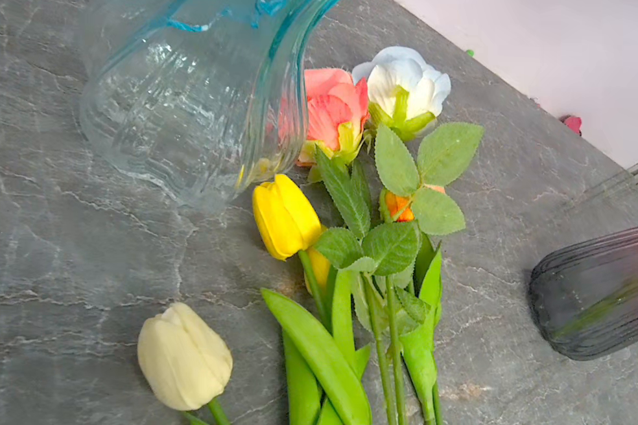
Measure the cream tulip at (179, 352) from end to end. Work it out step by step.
Physical span ≈ 4.4 cm
Opposite edges: (155, 315), (211, 401)
Span in pixels = √((211 - 155)² + (401 - 315)²) = 103 px
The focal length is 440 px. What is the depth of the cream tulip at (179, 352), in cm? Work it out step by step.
Depth = focal length · physical span / span in pixels = 440 · 4.4 / 103 = 18.8 cm
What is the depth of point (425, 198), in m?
0.318
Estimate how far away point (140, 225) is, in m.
0.233
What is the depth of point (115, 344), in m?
0.205
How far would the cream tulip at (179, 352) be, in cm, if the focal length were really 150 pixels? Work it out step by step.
Depth = focal length · physical span / span in pixels = 150 · 4.4 / 103 = 6.4 cm
